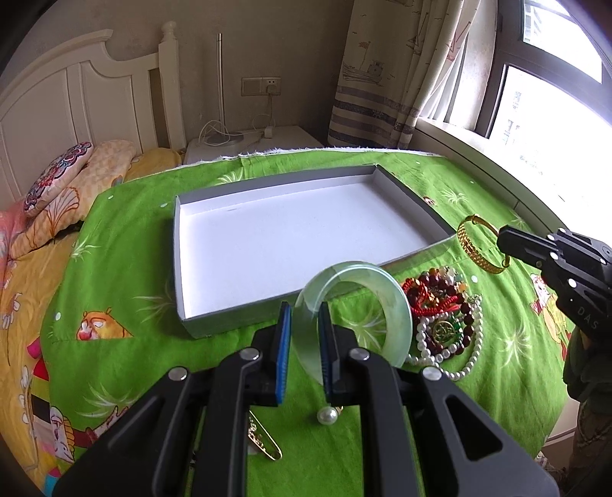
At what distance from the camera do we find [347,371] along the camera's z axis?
7.3cm

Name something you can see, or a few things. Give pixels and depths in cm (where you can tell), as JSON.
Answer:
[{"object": "gold hair clip", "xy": [264, 440], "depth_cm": 11.8}, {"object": "grey box", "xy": [180, 245]}, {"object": "green cloth", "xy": [126, 291], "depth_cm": 18.3}, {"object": "pale green jade bangle", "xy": [383, 294]}, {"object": "loose pearl earring", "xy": [327, 415], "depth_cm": 12.6}, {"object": "gold bracelet", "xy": [469, 245]}]

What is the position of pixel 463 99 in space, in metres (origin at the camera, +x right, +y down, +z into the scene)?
(0.596, -0.572, 0.591)

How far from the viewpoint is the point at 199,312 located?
0.18m

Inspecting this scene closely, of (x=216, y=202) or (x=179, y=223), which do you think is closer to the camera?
(x=179, y=223)

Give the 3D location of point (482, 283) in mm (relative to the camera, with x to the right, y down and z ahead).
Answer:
(215, 39, 224)

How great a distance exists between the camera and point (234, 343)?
0.17 m

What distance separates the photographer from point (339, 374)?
7.2cm

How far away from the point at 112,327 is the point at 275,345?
18.1 cm

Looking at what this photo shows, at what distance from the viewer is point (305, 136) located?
2.983 feet

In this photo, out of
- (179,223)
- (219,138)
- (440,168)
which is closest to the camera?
(179,223)

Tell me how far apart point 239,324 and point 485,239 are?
13.90 inches

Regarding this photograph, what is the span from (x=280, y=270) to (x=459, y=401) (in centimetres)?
18.4

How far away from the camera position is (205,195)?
26.1 cm

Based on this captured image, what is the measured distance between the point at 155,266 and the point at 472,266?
1.206ft

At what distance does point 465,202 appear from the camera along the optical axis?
35.5cm

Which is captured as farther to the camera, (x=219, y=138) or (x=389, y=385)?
(x=219, y=138)

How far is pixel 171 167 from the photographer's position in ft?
2.26
